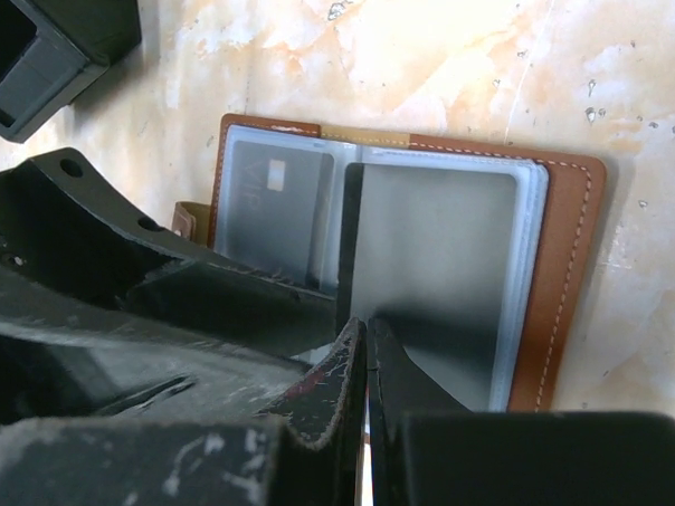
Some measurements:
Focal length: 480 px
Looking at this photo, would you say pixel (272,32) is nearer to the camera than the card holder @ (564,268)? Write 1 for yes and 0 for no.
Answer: 0
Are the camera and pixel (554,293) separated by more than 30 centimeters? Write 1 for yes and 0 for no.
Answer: 0
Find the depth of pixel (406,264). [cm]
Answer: 15.0 centimeters
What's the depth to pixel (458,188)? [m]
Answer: 0.138 meters
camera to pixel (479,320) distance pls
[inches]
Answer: 5.4 inches
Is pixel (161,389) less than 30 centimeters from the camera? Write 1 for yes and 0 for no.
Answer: 1
